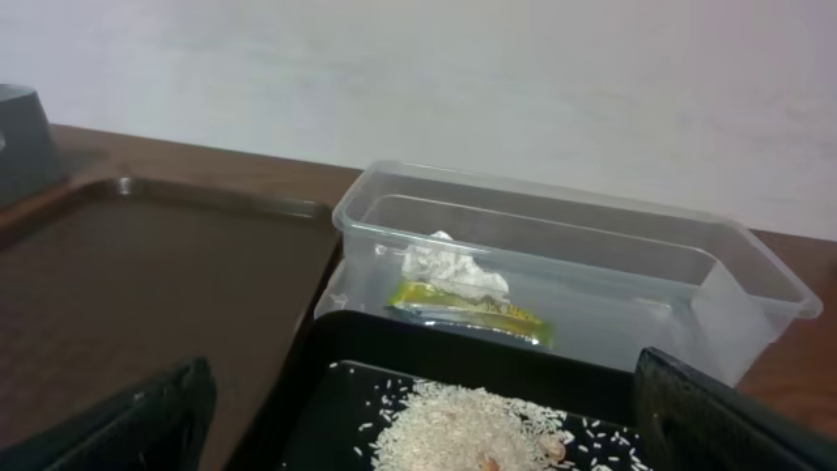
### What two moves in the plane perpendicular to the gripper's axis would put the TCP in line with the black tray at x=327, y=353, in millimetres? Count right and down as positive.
-63, 130

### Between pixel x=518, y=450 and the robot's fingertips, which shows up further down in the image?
pixel x=518, y=450

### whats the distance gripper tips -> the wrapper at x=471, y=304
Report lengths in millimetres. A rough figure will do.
255

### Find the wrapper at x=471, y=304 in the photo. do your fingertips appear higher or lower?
lower

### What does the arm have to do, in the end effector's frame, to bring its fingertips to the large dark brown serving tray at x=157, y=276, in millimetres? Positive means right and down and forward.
-229, 118, 249

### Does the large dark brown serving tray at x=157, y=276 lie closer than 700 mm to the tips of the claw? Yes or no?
yes

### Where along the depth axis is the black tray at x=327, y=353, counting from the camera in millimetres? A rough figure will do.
299

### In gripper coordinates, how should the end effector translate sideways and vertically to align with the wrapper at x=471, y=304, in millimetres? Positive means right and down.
44, 124

